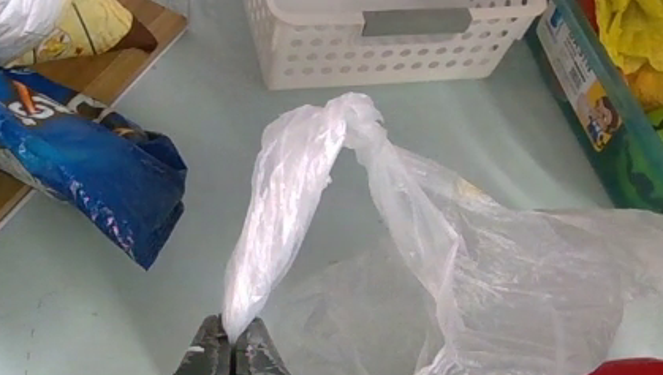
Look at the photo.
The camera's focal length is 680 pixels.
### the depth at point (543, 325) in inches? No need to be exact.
It's roughly 9 inches from the lens.

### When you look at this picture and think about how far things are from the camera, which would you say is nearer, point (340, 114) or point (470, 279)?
It's point (340, 114).

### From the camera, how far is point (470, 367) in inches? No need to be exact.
8 inches from the camera.

